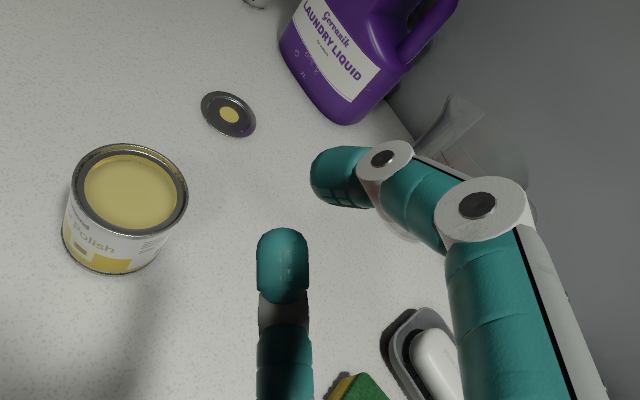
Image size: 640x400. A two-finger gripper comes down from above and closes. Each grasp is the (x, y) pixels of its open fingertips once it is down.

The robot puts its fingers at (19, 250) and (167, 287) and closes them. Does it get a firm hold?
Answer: No

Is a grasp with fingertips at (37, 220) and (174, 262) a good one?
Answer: Yes

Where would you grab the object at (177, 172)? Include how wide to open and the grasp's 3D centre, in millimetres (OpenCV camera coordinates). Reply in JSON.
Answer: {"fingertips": [[55, 192], [181, 235]], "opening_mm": 90, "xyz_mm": [-147, 11, 309]}

